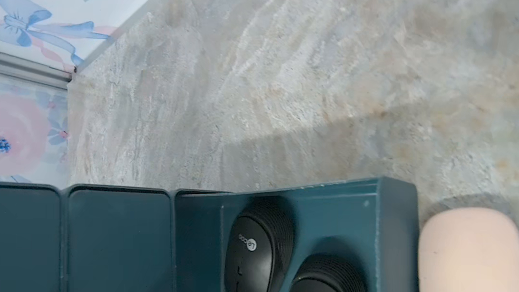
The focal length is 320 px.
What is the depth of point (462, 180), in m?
0.208
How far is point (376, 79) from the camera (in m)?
0.247
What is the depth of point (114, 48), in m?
0.511
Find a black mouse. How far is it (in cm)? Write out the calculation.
Position in the image: (260, 242)
Edges: (226, 251), (289, 262)
Size in the image = √((289 − 226)² + (262 − 251)²) = 64 px
Actual size ≈ 5.7 cm
Distance = focal length × actual size / size in the image = 320 × 5.7 / 64 = 28.5 cm
